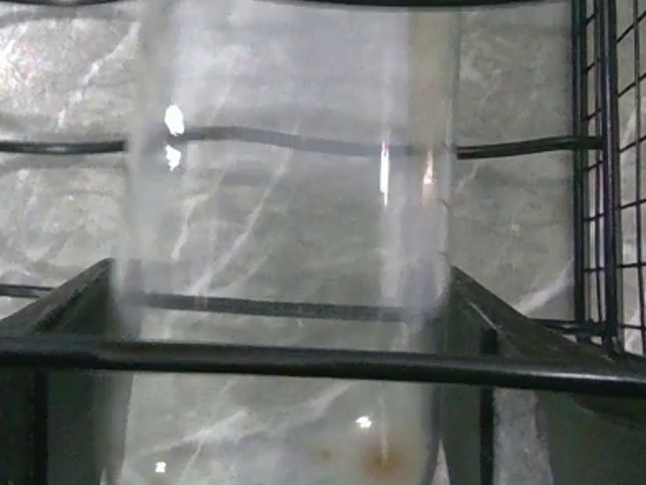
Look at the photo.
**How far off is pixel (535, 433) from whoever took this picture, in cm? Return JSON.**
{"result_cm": 9.3}

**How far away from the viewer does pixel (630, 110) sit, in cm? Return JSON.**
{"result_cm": 18.3}

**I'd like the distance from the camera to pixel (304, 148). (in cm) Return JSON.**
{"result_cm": 18.0}

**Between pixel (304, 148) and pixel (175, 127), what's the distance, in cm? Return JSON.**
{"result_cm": 3.5}

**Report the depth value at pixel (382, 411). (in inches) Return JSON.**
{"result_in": 7.0}

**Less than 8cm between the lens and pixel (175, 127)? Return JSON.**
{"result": false}

